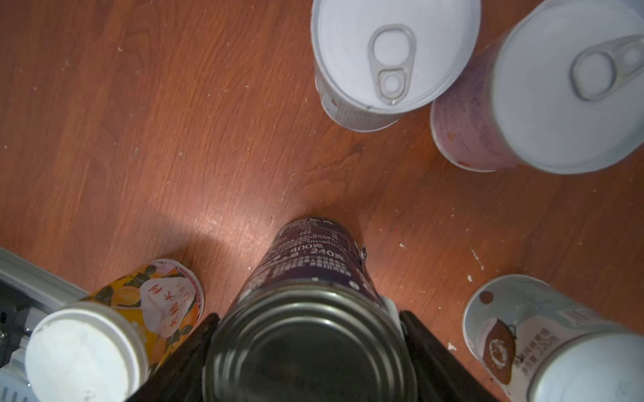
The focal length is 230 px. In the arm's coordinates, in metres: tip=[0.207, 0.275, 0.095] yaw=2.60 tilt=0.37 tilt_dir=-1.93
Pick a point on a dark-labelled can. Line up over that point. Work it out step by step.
Dark-labelled can: at (307, 338)
Going straight down, the gripper lands at: (306, 325)
Error right in the image ~ 0.003 m
Error up in the image ~ 0.011 m (measured in the arm's xy plane; from this camera angle, the point appears below the landing spot)
Image right, in the arm's axes = (cos(yaw), sin(yaw)) = (cos(2.60), sin(2.60)) = (-0.857, 0.516)
Image up, in the arm's axes = (-sin(yaw), cos(yaw)) = (-0.516, -0.857)
Move = error right * image right + error up * image up = 0.003 * (-0.857, 0.516) + 0.011 * (-0.516, -0.857) = (-0.008, -0.008) m
Target = tip + move = (0.207, 0.275) + (-0.008, -0.008) = (0.199, 0.267) m
Distance to move = sqrt((-0.008)**2 + (-0.008)**2) = 0.011 m
Lined up already (within 0.02 m)? 0.011 < 0.02, so yes
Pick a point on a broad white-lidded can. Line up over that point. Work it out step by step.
Broad white-lidded can: at (392, 51)
Going straight down, the gripper lands at: (306, 325)
Error right in the image ~ 0.040 m
Error up in the image ~ 0.113 m
Image right, in the arm's axes = (cos(yaw), sin(yaw)) = (cos(2.60), sin(2.60)) = (-0.857, 0.516)
Image up, in the arm's axes = (-sin(yaw), cos(yaw)) = (-0.516, -0.857)
Move = error right * image right + error up * image up = 0.040 * (-0.857, 0.516) + 0.113 * (-0.516, -0.857) = (-0.093, -0.076) m
Target = tip + move = (0.207, 0.275) + (-0.093, -0.076) = (0.114, 0.199) m
Distance to move = sqrt((-0.093)**2 + (-0.076)**2) = 0.120 m
Lined up already (within 0.02 m)? 0.120 >= 0.02, so no
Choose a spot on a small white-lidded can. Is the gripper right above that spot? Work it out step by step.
Small white-lidded can: at (555, 355)
Going straight down, the gripper lands at: (306, 325)
Error right in the image ~ 0.124 m
Error up in the image ~ -0.026 m
Image right, in the arm's axes = (cos(yaw), sin(yaw)) = (cos(2.60), sin(2.60)) = (-0.857, 0.516)
Image up, in the arm's axes = (-sin(yaw), cos(yaw)) = (-0.516, -0.857)
Move = error right * image right + error up * image up = 0.124 * (-0.857, 0.516) + (-0.026) * (-0.516, -0.857) = (-0.093, 0.086) m
Target = tip + move = (0.207, 0.275) + (-0.093, 0.086) = (0.114, 0.361) m
Distance to move = sqrt((-0.093)**2 + 0.086**2) = 0.127 m
Lined up (within 0.02 m)? 0.127 >= 0.02, so no
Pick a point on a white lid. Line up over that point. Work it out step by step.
White lid: at (569, 134)
Going straight down, the gripper lands at: (306, 325)
Error right in the image ~ 0.120 m
Error up in the image ~ 0.076 m
Image right, in the arm's axes = (cos(yaw), sin(yaw)) = (cos(2.60), sin(2.60)) = (-0.857, 0.516)
Image up, in the arm's axes = (-sin(yaw), cos(yaw)) = (-0.516, -0.857)
Move = error right * image right + error up * image up = 0.120 * (-0.857, 0.516) + 0.076 * (-0.516, -0.857) = (-0.142, -0.003) m
Target = tip + move = (0.207, 0.275) + (-0.142, -0.003) = (0.065, 0.272) m
Distance to move = sqrt((-0.142)**2 + (-0.003)**2) = 0.142 m
Lined up already (within 0.02 m)? 0.142 >= 0.02, so no
